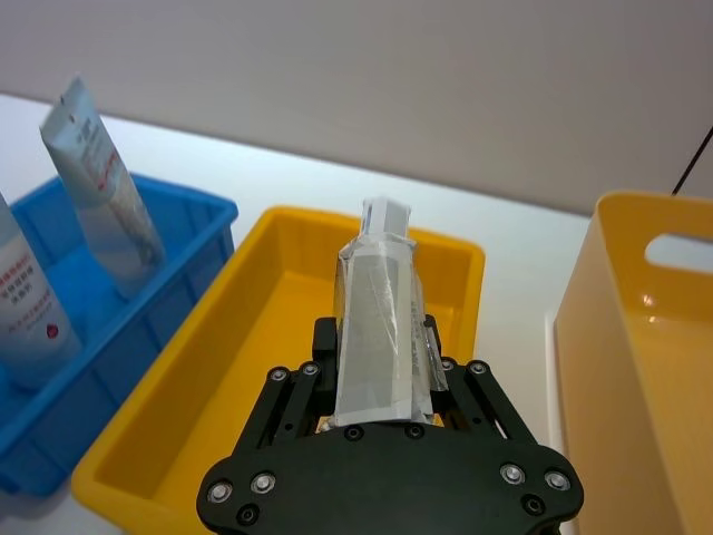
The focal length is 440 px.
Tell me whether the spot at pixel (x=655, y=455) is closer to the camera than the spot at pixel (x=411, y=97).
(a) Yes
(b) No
a
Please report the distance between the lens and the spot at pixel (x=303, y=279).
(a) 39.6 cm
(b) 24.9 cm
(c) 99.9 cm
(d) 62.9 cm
a
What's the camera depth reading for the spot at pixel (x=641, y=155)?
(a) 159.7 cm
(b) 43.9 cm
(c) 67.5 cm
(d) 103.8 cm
b
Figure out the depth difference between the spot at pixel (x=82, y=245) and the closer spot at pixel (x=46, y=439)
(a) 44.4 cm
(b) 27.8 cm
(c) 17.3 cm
c
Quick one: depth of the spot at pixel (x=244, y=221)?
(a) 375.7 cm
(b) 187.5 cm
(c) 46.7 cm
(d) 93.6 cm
c
